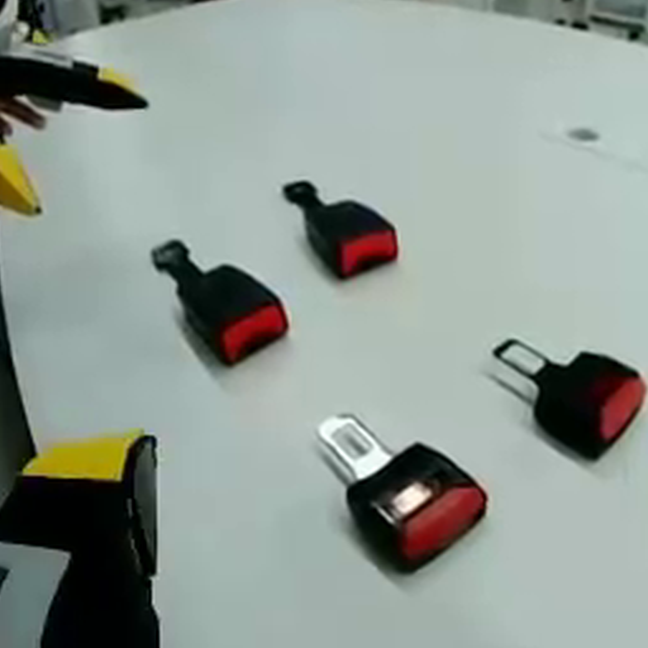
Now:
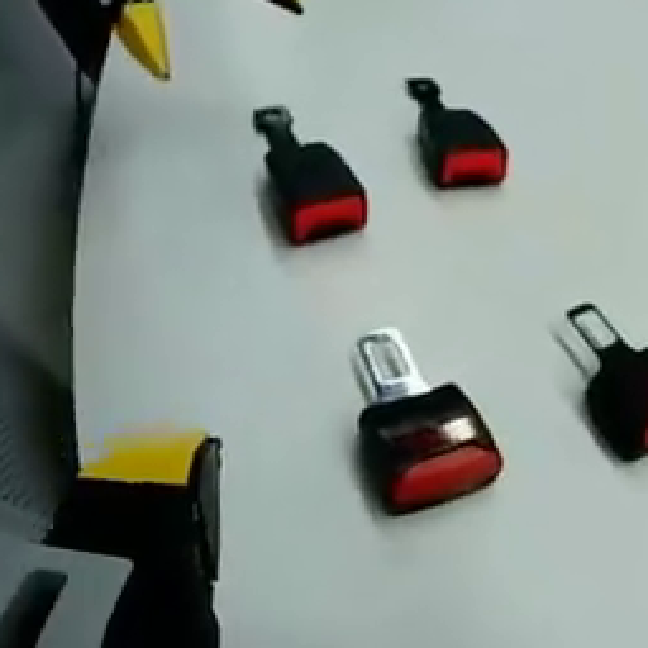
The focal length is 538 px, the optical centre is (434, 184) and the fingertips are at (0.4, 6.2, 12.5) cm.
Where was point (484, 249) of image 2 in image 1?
[400, 320]
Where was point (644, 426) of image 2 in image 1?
[597, 425]
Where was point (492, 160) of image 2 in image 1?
[383, 240]
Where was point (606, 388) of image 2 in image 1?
[550, 407]
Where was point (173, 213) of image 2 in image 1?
[107, 365]
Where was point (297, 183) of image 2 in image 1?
[214, 308]
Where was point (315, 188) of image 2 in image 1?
[232, 308]
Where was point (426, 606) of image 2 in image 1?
[469, 639]
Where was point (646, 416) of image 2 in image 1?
[596, 416]
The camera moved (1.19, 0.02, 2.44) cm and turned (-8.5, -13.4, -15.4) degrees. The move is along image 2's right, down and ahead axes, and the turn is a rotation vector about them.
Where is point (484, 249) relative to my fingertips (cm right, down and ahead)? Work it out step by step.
In image 1: (400, 320)
Lens distortion: too large to triangulate
Depth by eye ~ 32.9 cm
Right of the camera = (x - centre x) * depth / focal length = (484 - 434) * 32.9 / 538 = 3.1 cm
Down from the camera = (y - centre y) * depth / focal length = (249 - 184) * 32.9 / 538 = 4.0 cm
Offset = (right, down, depth) - fingertips = (3.1, 4.0, 32.9) - (0.4, 6.2, 12.5) = (2.7, -2.2, 20.4) cm
Would the fingertips close on that exact spot? no
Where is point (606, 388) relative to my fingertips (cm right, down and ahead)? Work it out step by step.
In image 1: (550, 407)
Lens distortion: too large to triangulate
Depth by eye ~ 23.4 cm
Right of the camera ~ 8.2 cm
Down from the camera ~ 9.7 cm
Offset = (right, down, depth) - fingertips = (8.2, 9.7, 23.4) - (0.4, 6.2, 12.5) = (7.8, 3.5, 10.9) cm
Would the fingertips close on that exact spot? no
